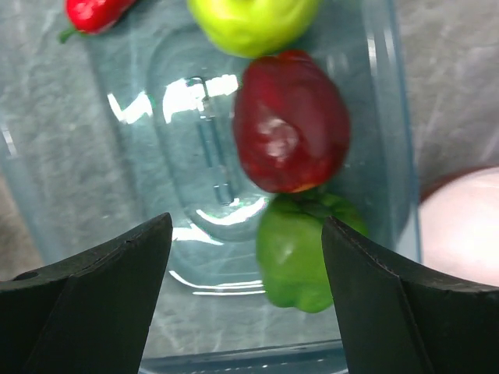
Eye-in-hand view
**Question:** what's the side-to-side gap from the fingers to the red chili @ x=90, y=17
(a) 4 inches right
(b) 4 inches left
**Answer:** b

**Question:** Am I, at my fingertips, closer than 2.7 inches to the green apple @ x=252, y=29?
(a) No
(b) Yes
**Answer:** a

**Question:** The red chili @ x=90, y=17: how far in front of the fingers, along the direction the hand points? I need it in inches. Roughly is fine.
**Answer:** 6 inches

